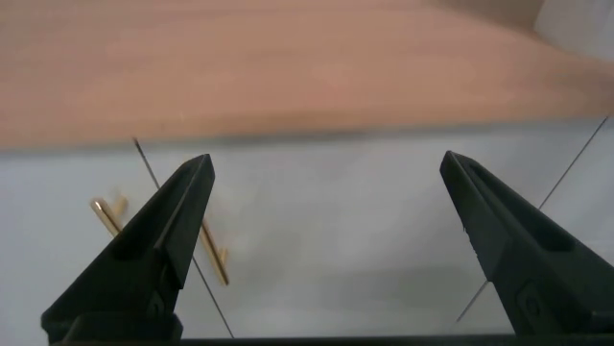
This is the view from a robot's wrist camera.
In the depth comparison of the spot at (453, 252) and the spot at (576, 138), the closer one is the spot at (576, 138).
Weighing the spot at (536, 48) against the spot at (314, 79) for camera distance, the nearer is the spot at (314, 79).
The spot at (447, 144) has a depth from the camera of 26.0 cm.
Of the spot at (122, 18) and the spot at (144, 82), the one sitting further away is the spot at (122, 18).
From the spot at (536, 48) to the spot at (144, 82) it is 35.9 cm.
